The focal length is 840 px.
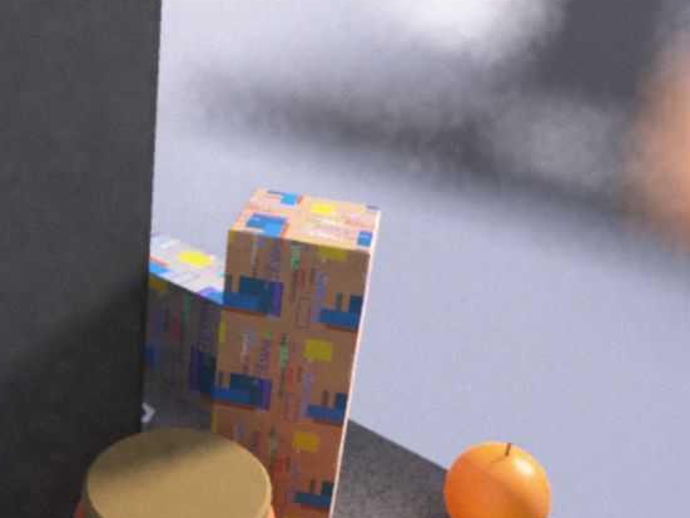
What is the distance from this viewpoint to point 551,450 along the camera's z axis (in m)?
0.95

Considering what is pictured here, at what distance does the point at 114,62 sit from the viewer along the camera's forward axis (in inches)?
14.42

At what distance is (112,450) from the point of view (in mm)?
365

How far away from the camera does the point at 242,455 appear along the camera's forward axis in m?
0.38

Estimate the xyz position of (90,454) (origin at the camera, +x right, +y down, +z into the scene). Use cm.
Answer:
(-13.5, 10.4, 44.0)

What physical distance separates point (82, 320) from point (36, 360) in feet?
0.09

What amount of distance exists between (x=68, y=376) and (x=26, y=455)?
44mm

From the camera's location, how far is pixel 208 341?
0.61 metres

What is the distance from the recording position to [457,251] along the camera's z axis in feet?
3.12

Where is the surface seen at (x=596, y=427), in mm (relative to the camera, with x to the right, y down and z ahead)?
(263, 176, 910)

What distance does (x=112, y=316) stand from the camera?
1.369ft

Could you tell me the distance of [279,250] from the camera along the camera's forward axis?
402mm

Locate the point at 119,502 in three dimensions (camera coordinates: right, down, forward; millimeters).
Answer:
(-91, 98, 336)

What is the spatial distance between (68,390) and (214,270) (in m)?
0.24

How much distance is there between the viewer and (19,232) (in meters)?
0.36
